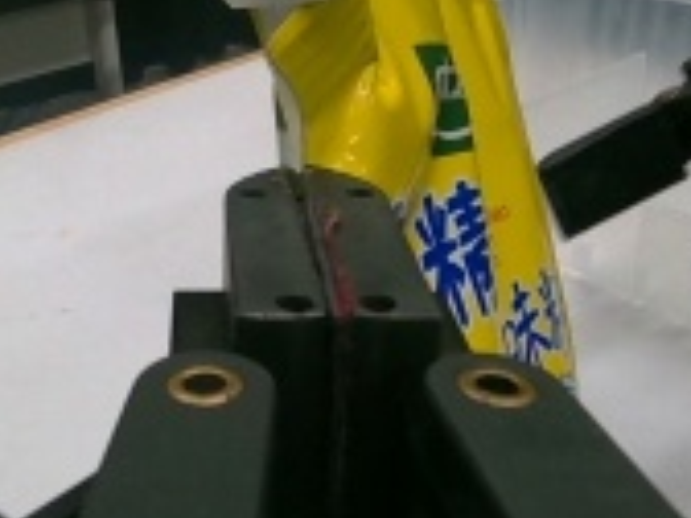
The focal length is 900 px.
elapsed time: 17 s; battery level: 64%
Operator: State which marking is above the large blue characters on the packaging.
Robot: A green patch with a white design is above the large blue characters.
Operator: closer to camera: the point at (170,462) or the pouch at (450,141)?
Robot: The point at (170,462).
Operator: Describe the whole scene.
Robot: A dark gripper with two brass-coloured rings fills the lower part of the view, with its jaws close together and a reddish mark on top. A yellow plastic packet with blue Chinese characters is just beyond it, over a white surface. Another black object reaches in from the right, and the upper left background is dark.
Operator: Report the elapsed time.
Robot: The elapsed time is 17 s.
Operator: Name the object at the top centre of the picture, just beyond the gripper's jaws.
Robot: It is a shiny yellow plastic packet with blue Chinese characters on it.
